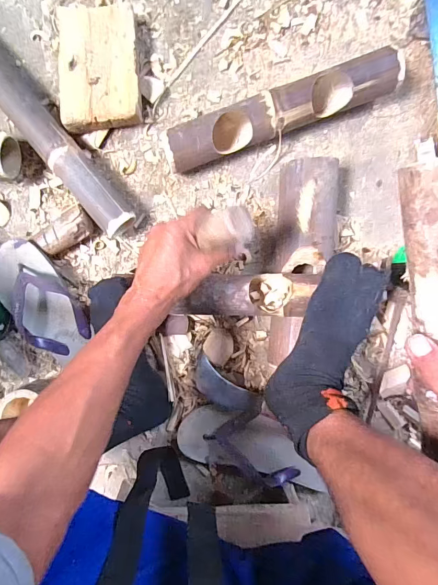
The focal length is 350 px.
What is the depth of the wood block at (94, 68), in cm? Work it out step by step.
Endpoints: (96, 7), (101, 130)
Real span ≈ 18.2 cm
Span in pixels = √((101 - 96)² + (130 - 7)²) = 123 px
Distance from the camera = focal length × real span / span in pixels = 350 × 18.2 / 123 = 51.8 cm
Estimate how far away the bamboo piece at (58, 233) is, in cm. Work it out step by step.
Endpoints: (42, 250), (88, 216)
Real span ≈ 8.9 cm
Span in pixels = √((88 - 42)² + (250 - 216)²) = 57 px
Distance from the camera = focal length × real span / span in pixels = 350 × 8.9 / 57 = 54.6 cm
